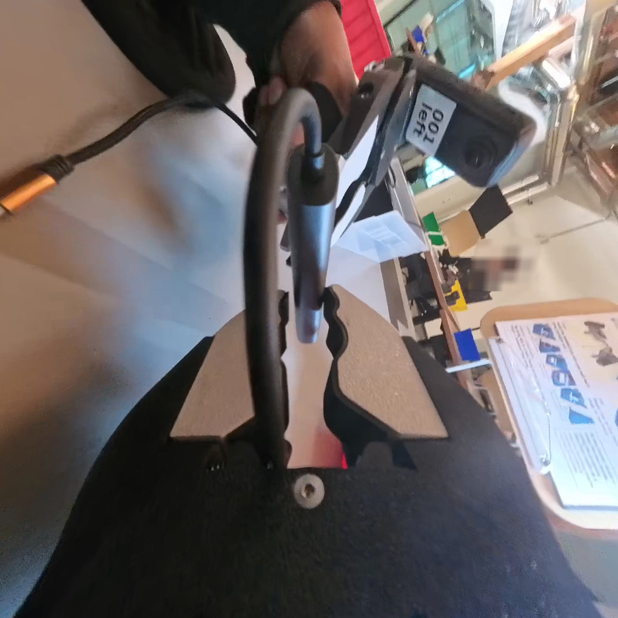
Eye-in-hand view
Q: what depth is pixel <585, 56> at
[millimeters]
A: 2925 millimeters
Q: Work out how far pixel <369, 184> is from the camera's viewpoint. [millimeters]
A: 202 millimeters
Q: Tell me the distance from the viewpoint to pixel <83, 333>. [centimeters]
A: 11.2 centimeters
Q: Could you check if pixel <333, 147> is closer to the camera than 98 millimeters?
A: no
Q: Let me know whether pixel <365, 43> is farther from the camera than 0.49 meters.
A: yes
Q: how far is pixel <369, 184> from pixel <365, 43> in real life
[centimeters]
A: 70.8 centimeters
